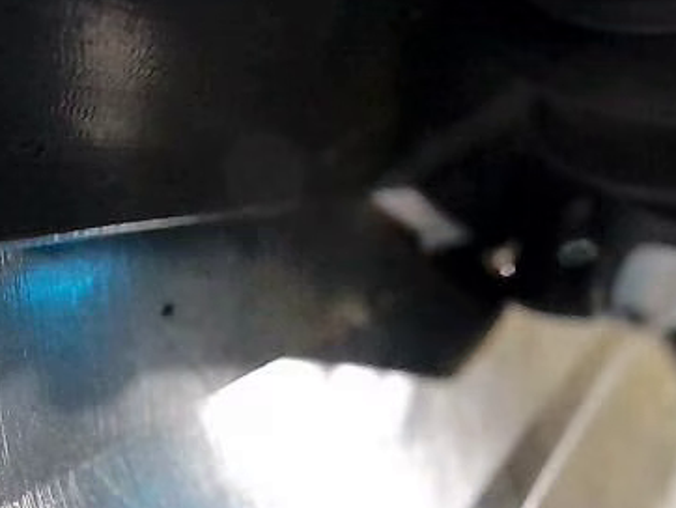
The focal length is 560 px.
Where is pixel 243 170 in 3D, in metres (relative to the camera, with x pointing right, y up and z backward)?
(-0.013, 0.011, -0.078)

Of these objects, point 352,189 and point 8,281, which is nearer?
point 8,281

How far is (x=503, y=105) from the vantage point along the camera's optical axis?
0.312ft

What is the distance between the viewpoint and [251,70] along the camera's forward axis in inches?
3.13

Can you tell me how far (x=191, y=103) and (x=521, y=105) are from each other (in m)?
0.049

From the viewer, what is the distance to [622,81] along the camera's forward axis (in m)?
0.076

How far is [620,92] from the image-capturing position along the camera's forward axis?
0.077 meters

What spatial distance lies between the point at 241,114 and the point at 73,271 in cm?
3.2

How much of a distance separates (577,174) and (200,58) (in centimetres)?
5.3

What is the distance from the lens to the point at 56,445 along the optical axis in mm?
55

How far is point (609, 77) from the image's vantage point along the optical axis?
7.7 cm

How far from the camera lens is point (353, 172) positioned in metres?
0.093

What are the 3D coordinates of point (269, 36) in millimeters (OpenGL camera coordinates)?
(-10, 29, -81)

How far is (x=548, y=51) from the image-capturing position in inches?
3.14

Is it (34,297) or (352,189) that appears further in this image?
(352,189)

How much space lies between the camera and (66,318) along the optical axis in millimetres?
57

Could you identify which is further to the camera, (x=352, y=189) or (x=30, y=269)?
(x=352, y=189)

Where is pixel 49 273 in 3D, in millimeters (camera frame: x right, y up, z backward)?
(-31, -2, -57)

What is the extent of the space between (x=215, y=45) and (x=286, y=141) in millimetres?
16
